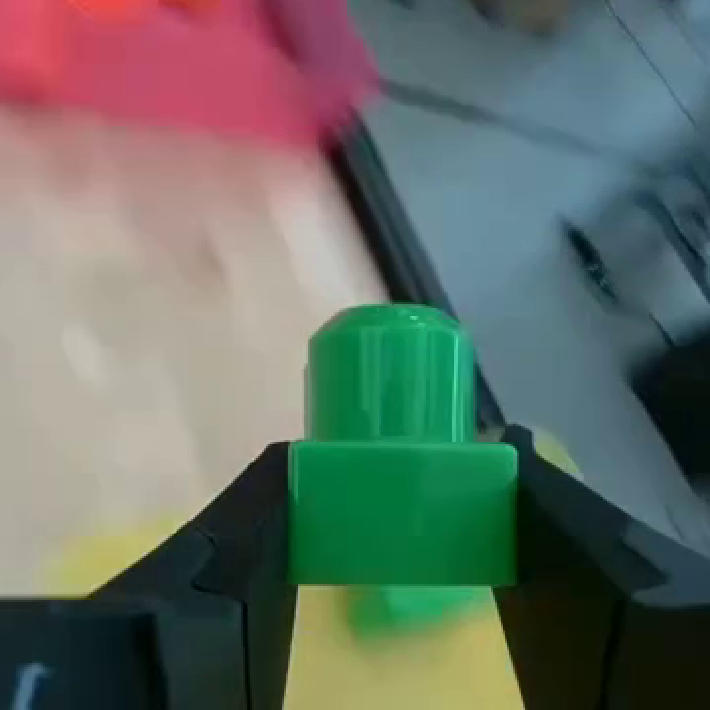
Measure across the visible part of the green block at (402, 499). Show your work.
Actual span ~ 1.9 cm
Opposite edges: (402, 442), (402, 582)
Span in the image = 582 - 442 = 140 px
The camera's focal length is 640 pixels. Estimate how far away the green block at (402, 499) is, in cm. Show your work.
Depth = focal length * actual span / span in the image = 640 * 1.9 / 140 = 8.7 cm
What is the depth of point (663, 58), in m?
3.01
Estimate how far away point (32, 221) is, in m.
0.29
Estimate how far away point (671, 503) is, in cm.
206.0
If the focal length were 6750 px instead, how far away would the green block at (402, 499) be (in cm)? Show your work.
Depth = focal length * actual span / span in the image = 6750 * 1.9 / 140 = 91.6 cm
